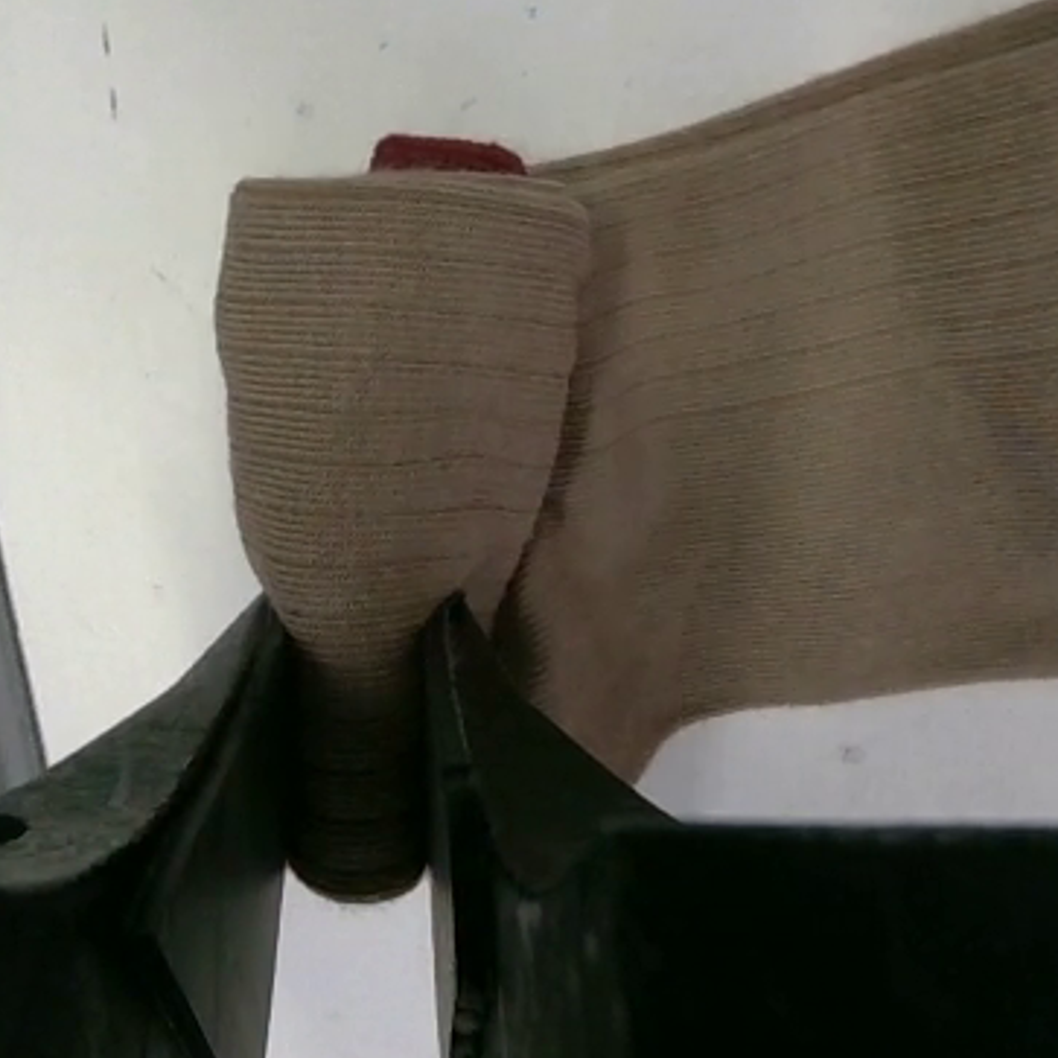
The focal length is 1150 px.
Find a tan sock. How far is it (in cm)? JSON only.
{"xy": [887, 380], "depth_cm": 13.5}
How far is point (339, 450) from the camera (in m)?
0.121
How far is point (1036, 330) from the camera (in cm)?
12.9
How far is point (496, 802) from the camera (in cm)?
8.1
